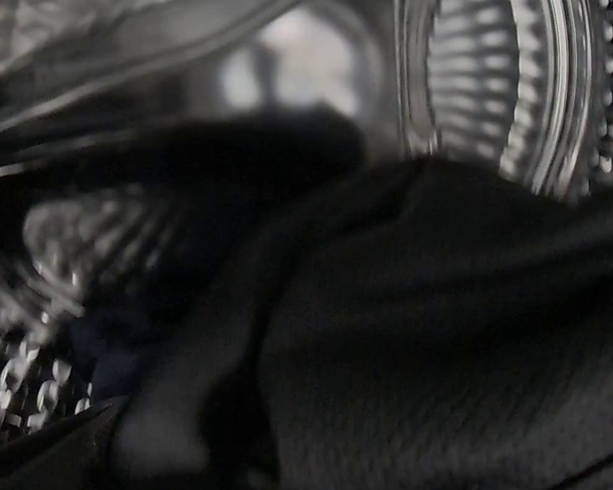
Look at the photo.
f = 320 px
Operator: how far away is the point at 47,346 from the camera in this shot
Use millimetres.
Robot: Estimated at 185 millimetres.
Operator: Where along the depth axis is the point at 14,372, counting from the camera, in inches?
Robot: 5.9 inches or so.
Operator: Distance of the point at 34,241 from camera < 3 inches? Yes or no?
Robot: No.
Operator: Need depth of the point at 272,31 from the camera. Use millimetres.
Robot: Its depth is about 133 millimetres.
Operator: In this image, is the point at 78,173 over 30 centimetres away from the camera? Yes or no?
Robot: No.
